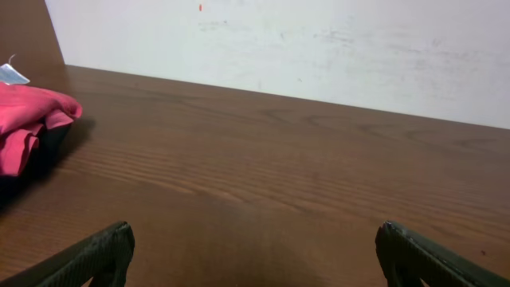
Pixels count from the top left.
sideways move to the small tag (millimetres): left: 331
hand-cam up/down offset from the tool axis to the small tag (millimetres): up: 1
